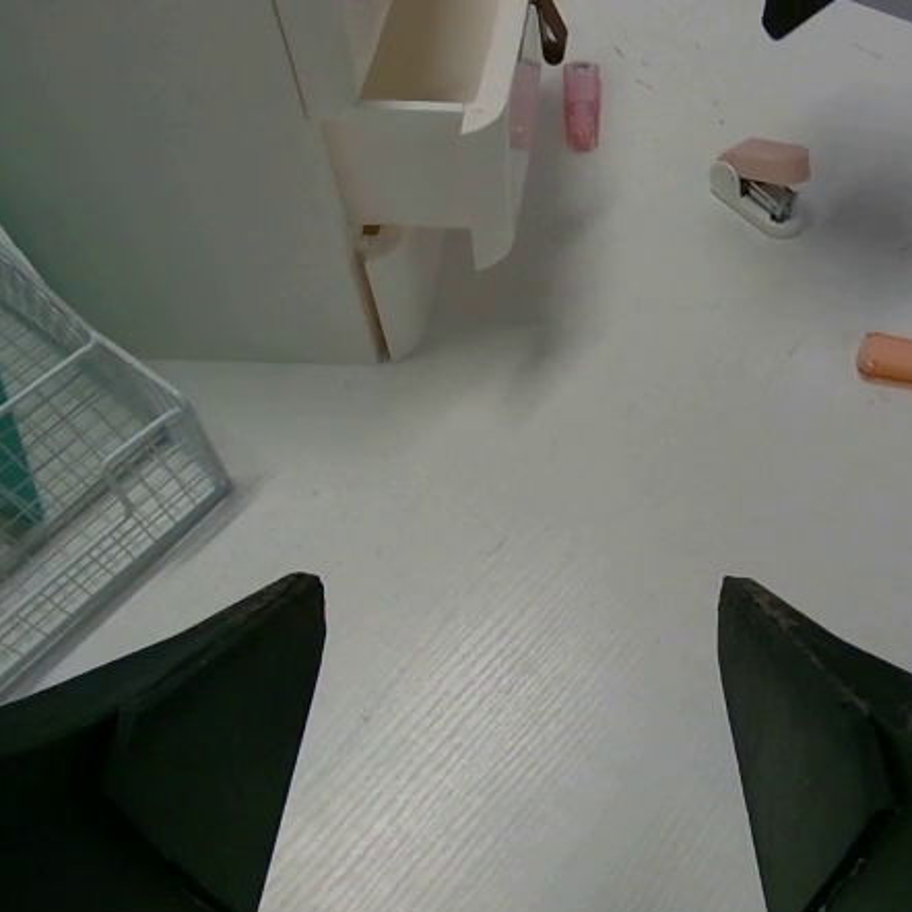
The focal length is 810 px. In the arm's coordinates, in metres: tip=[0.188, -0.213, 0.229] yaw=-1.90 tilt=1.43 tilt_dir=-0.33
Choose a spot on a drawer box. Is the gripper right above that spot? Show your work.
Drawer box: pixel (147, 184)
Spot straight below the gripper: (532, 818)
Offset right in the picture ≈ -0.174 m
Offset up in the picture ≈ 0.241 m
Picture right, in the arm's axes = (cos(yaw), sin(yaw)) = (cos(-1.90), sin(-1.90)) = (-0.323, -0.946)
Picture up, in the arm's axes = (-sin(yaw), cos(yaw)) = (0.946, -0.323)
Move = offset right * picture right + offset up * picture up = -0.174 * (-0.323, -0.946) + 0.241 * (0.946, -0.323) = (0.284, 0.087) m
Goal = tip + move = (0.188, -0.213) + (0.284, 0.087) = (0.472, -0.126) m
Distance to move = sqrt(0.284^2 + 0.087^2) = 0.297 m
Lined up (within 0.02 m)? 0.297 >= 0.02, so no
